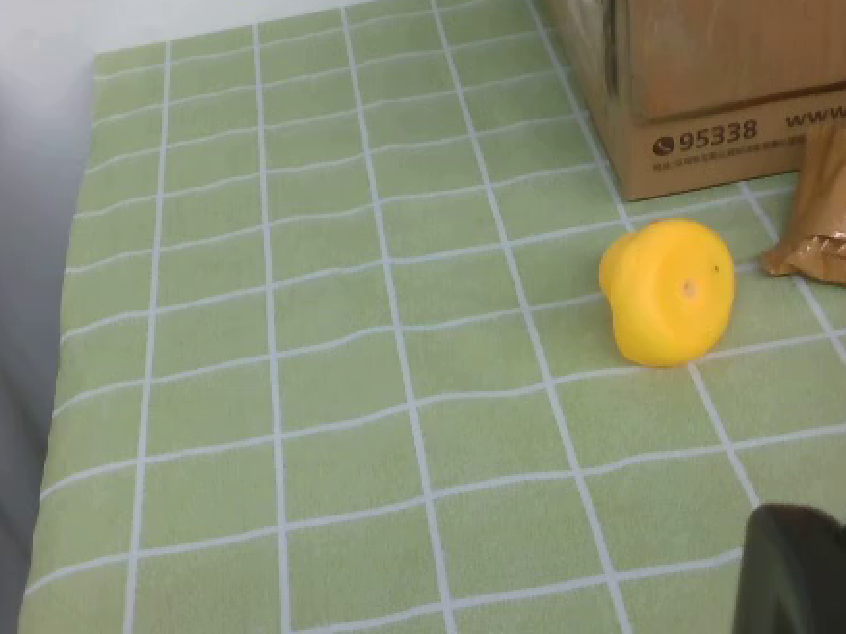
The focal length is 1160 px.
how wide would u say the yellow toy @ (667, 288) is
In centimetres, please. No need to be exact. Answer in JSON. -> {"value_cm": 4}
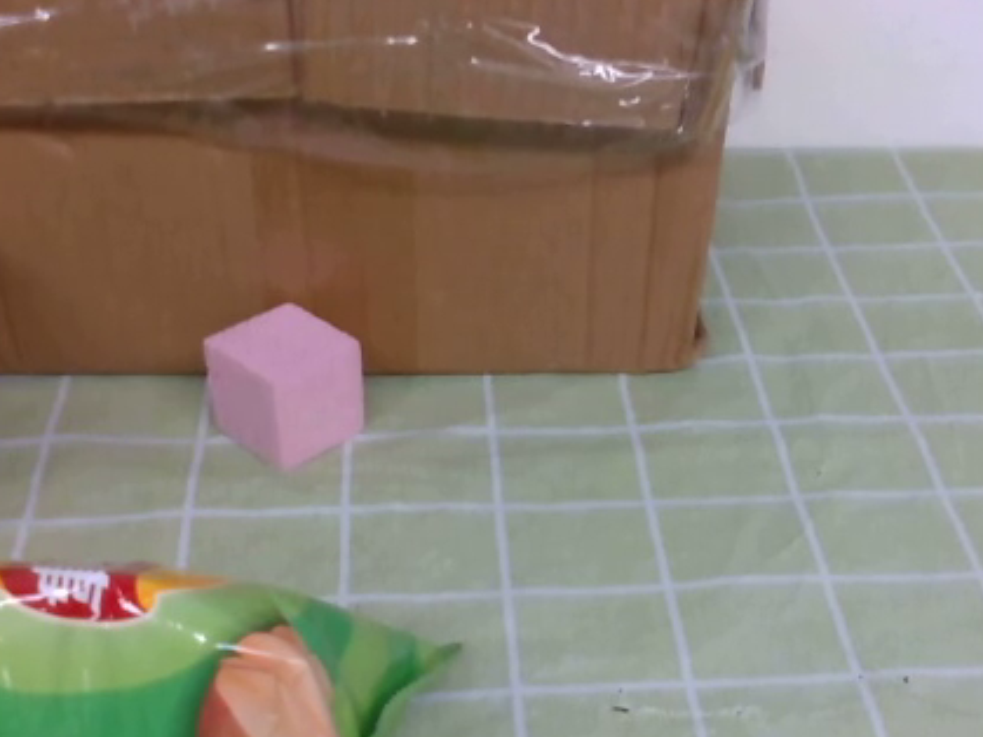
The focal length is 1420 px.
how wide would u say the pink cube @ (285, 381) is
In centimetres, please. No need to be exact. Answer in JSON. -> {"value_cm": 5}
